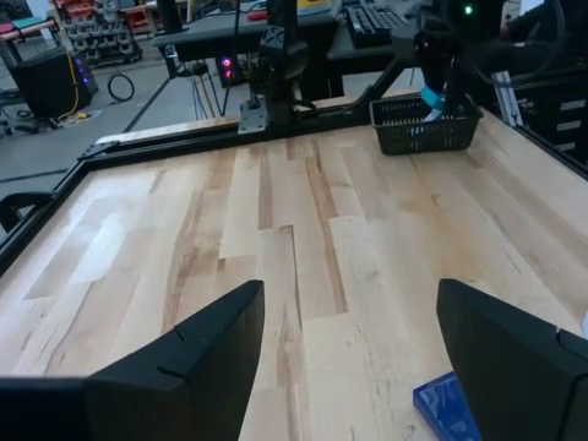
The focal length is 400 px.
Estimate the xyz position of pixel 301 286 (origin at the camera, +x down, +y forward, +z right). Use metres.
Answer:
(0.065, 0.393, 0.008)

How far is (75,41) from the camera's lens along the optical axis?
493.7 cm

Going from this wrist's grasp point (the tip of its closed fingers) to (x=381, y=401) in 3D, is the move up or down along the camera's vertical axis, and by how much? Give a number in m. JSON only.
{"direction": "down", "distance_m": 0.110}

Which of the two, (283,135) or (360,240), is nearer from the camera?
(360,240)

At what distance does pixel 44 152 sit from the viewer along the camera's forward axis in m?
3.483

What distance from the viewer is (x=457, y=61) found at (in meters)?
0.506

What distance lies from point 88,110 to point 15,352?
4417 millimetres

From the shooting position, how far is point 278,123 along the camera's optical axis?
0.712 m

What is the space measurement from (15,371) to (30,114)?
4591 mm

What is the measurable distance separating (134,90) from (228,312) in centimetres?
481.1

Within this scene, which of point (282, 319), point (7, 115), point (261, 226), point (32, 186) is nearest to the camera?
point (282, 319)

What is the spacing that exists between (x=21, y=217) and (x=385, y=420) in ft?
1.936

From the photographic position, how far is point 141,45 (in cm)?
552.7

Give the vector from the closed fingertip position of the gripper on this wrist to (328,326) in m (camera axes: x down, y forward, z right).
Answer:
(0.073, 0.237, 0.014)

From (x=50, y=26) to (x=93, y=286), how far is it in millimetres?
5029

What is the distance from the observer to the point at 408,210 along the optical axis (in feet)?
1.535

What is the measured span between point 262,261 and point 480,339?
1.189 feet

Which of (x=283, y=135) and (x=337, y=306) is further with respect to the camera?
(x=283, y=135)

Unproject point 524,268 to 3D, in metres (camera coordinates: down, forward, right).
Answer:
(0.046, 0.359, 0.217)

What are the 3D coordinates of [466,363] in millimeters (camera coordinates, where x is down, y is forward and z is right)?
(32, 87, 39)

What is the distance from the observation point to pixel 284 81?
668 mm

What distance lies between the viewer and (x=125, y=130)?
3.609 m

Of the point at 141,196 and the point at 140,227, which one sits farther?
the point at 141,196

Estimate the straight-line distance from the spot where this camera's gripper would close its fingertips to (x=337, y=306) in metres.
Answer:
0.262

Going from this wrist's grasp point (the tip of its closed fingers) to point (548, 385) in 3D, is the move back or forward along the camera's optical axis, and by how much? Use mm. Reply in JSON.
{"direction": "back", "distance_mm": 48}

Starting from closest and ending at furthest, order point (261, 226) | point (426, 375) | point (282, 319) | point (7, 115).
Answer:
point (426, 375)
point (282, 319)
point (261, 226)
point (7, 115)

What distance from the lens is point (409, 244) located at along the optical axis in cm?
41.6
